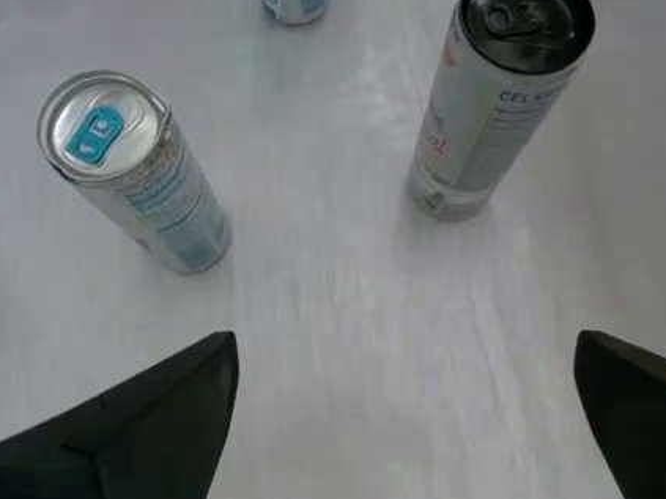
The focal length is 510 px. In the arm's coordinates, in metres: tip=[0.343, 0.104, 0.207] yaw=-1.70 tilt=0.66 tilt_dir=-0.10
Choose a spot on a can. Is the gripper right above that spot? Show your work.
Can: at (112, 142)
Going straight down, the gripper lands at: (385, 411)
Gap right in the picture ≈ -0.114 m
Gap up in the picture ≈ 0.100 m
Picture right, in the arm's axes = (cos(yaw), sin(yaw)) = (cos(-1.70), sin(-1.70)) = (-0.129, -0.992)
Picture up, in the arm's axes = (-sin(yaw), cos(yaw)) = (0.992, -0.129)
Move = gap right × picture right + gap up × picture up = -0.114 × (-0.129, -0.992) + 0.100 × (0.992, -0.129) = (0.114, 0.100) m
New position = tip + move = (0.343, 0.104) + (0.114, 0.100) = (0.457, 0.204) m
Distance to move = √(0.114² + 0.100²) = 0.152 m
Lined up (within 0.02 m)? 0.152 ≥ 0.02, so no
